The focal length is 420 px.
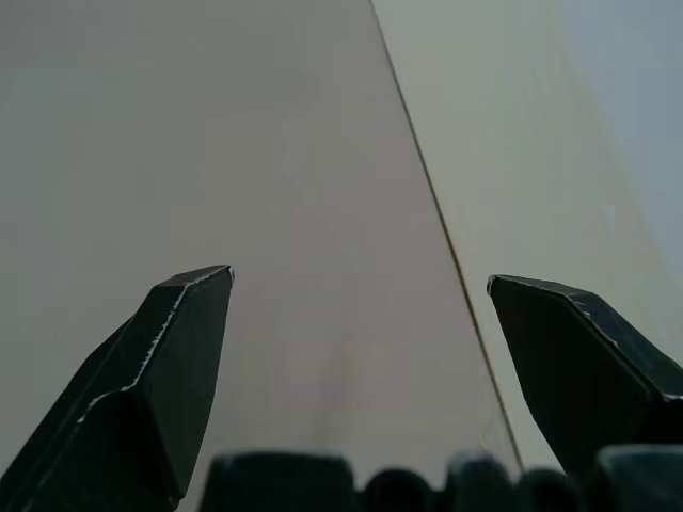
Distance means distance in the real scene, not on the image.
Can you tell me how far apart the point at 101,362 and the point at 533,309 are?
2.97 inches

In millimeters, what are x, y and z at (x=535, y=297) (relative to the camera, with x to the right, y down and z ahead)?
(38, 8, 80)

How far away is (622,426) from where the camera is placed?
0.197ft

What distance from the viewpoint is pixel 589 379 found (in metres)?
0.066

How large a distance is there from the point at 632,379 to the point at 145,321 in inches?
2.85

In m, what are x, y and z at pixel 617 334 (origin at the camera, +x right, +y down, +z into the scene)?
(0.043, 0.012, 0.064)

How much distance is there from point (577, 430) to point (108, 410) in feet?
0.238

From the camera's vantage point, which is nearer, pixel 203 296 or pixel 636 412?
pixel 636 412

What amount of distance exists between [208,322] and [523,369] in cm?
6.5

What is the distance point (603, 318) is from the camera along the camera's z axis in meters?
0.067

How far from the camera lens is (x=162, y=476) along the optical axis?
0.210ft

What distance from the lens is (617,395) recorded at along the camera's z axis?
0.200 feet

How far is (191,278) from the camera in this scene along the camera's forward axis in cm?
8.4

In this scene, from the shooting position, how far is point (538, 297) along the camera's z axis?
79 mm

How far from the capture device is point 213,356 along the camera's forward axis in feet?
0.287

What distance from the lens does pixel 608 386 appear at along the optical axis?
0.062 metres

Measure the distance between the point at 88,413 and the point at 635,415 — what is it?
0.074 m

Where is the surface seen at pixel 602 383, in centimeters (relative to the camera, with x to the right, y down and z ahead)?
(4.1, 2.0, 6.3)
